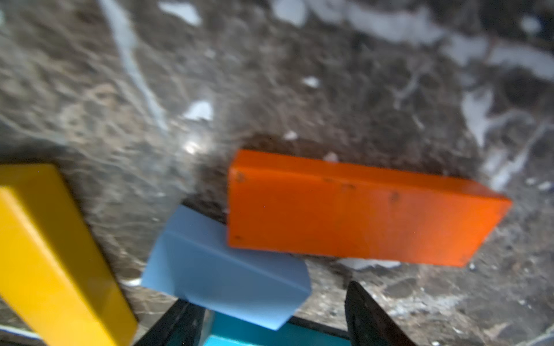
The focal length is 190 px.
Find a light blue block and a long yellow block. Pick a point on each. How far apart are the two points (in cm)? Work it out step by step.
Light blue block: pixel (251, 285), depth ≈ 7.1 cm
Long yellow block: pixel (60, 290), depth ≈ 7.0 cm
Offset in the image plane ≈ 6.8 cm
Depth offset = 7.1 - 7.0 = 0.1 cm
Distance = √(offset in the image plane² + depth offset²) = √(6.8² + 0.1²) = 6.8 cm
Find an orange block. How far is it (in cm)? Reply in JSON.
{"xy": [314, 207], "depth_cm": 5.8}
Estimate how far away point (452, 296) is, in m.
0.105
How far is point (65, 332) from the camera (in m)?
0.081
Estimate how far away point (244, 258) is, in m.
0.068
